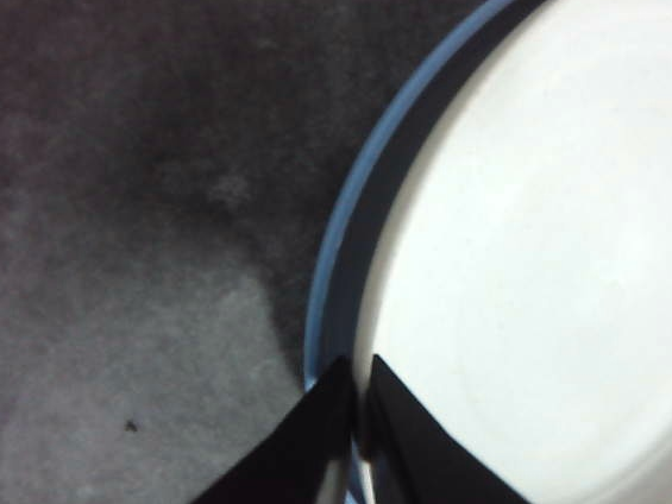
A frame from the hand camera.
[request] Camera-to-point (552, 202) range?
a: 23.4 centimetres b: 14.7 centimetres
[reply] b
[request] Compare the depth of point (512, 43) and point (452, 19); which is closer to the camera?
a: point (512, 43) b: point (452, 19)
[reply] a
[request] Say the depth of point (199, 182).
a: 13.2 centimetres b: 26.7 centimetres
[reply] a
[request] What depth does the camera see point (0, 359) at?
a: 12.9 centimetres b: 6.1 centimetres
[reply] a
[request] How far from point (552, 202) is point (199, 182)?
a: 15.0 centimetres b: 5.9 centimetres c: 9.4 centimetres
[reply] c
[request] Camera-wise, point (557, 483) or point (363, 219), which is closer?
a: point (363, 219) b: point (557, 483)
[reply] a
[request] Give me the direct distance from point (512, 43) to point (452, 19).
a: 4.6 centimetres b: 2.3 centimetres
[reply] a
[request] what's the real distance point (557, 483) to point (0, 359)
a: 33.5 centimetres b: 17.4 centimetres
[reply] b
